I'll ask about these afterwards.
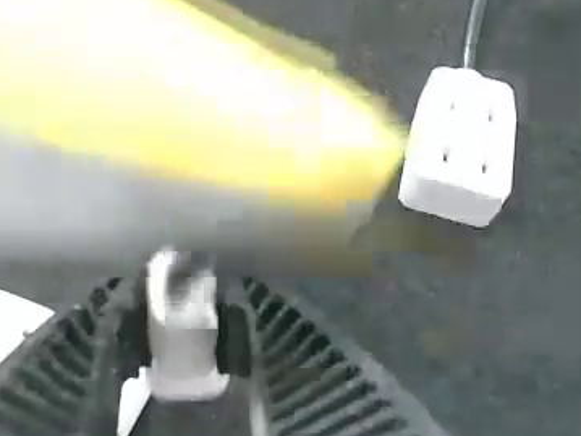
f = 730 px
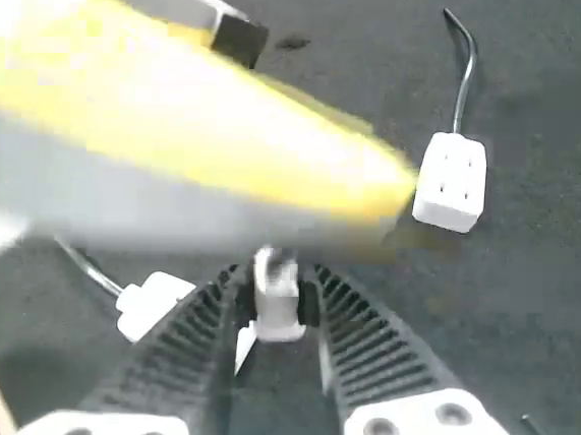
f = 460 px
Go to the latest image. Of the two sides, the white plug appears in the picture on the right.
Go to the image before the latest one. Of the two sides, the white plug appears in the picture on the right.
